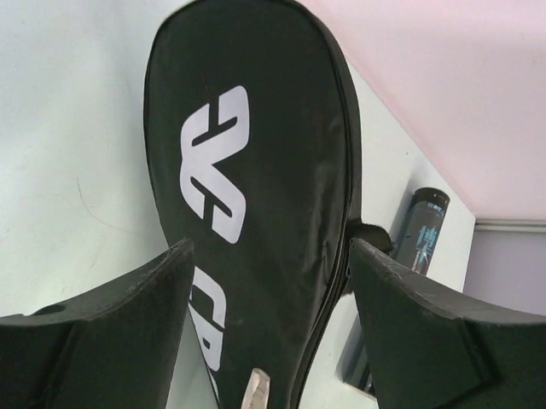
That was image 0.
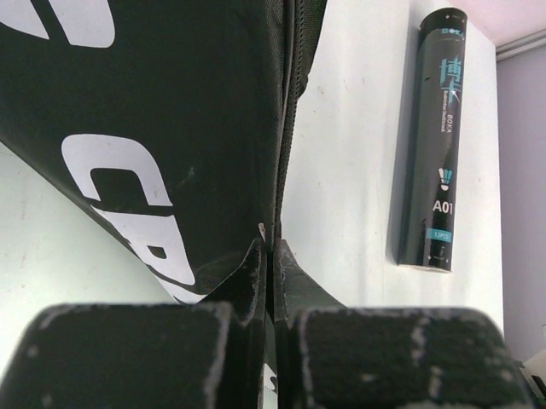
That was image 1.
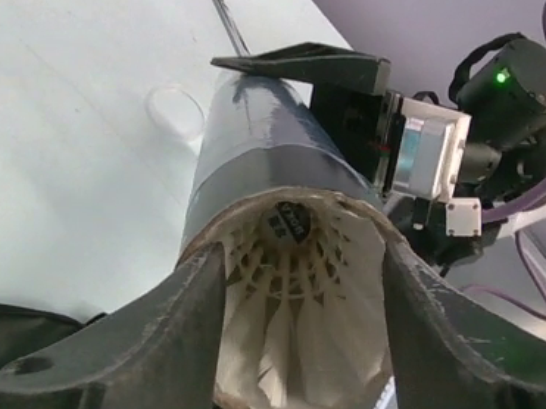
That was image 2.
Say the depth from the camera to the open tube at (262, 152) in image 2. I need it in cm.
Looks like 17.9 centimeters.

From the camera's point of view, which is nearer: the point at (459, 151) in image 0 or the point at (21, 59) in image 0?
the point at (21, 59) in image 0

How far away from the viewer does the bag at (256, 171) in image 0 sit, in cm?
The camera is 22.8 centimeters from the bag at (256, 171) in image 0.

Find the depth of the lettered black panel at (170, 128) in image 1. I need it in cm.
It's roughly 16.3 centimeters from the lens.

